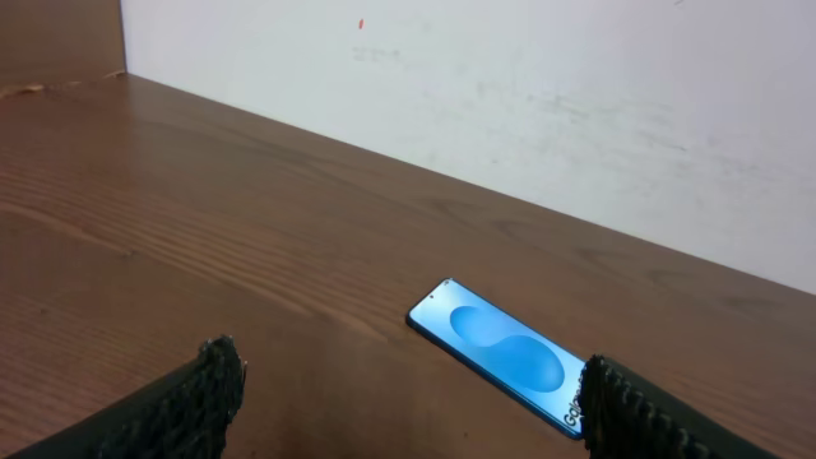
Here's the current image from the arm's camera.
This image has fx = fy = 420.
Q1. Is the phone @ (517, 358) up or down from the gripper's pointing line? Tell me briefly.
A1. Move down.

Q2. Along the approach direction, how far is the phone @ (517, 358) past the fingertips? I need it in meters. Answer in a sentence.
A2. The approach-axis offset between the TCP and the phone @ (517, 358) is 0.181 meters.

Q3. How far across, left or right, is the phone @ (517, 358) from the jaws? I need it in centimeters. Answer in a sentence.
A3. Centering the tool tip on the phone @ (517, 358) calls for a sideways translation of 8.5 centimeters to the right.

